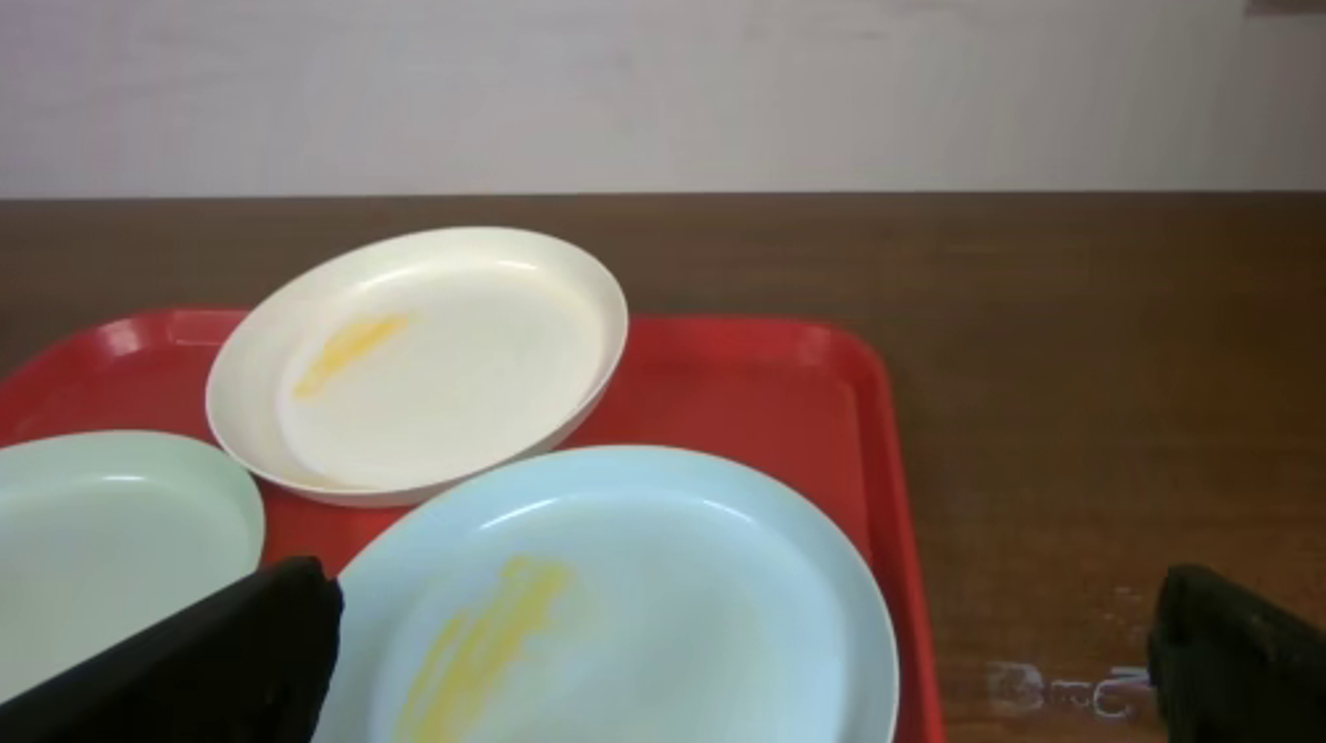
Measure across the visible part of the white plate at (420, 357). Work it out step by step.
Real size ≈ 18.1 cm
Edges: (220, 444), (615, 281)
Size in pixels = √((615 − 220)² + (444 − 281)²) = 427 px
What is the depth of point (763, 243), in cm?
55.2
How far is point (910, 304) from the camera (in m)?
0.485
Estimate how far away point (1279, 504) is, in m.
0.340
